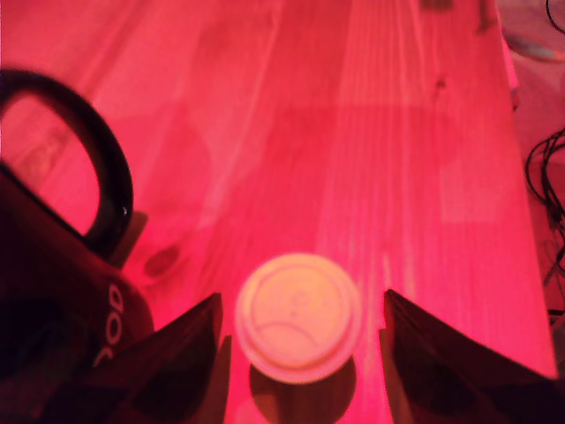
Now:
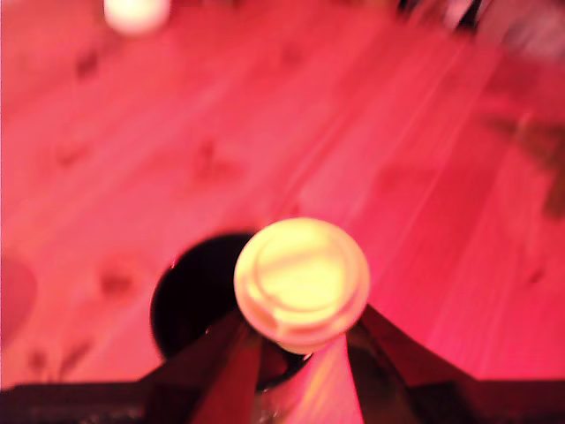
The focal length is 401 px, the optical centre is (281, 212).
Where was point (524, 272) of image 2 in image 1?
[424, 82]
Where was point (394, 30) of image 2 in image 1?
out of view
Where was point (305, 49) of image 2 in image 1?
out of view
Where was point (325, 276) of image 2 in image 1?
moved
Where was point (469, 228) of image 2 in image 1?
[336, 60]
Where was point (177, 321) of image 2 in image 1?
out of view
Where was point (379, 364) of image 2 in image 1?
on the gripper
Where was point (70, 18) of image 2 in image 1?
out of view
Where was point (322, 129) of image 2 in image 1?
[112, 21]
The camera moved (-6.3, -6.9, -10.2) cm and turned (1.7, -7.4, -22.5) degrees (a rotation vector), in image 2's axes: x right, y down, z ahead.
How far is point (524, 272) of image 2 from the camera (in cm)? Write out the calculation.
In image 1: (424, 82)
Lens distortion: small
Corrected for the turn = (424, 82) rotated by (-1.7, 7.4, 22.5) degrees = (523, 165)
Shift in y = 165 - 272 = -107 px
Pixels from centre = 165 - 212 = -47 px
Depth = (focal length * move down - pixels from centre * move ahead) / shift = (401 * (-6.9) - (-47) * (-10.2)) / (-107) = (-2766.9 - 479.4) / (-107) = -3246.3 / (-107) = 30.3 cm
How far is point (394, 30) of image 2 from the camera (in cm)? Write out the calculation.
In image 1: out of view, so can't triangulate
Estimated depth: about 49.6 cm
